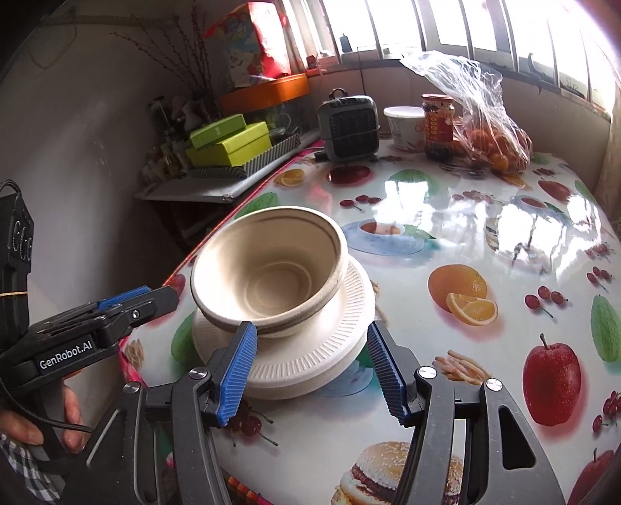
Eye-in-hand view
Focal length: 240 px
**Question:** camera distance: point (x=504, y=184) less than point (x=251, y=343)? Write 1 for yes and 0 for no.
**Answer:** 0

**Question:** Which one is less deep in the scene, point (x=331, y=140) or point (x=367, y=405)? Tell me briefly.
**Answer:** Of the two, point (x=331, y=140) and point (x=367, y=405), the one nearest the camera is point (x=367, y=405).

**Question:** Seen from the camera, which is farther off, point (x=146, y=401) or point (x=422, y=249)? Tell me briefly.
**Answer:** Between point (x=146, y=401) and point (x=422, y=249), the one lying at greater depth is point (x=422, y=249).

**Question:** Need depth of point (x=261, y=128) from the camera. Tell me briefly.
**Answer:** Point (x=261, y=128) is at a depth of 0.563m.

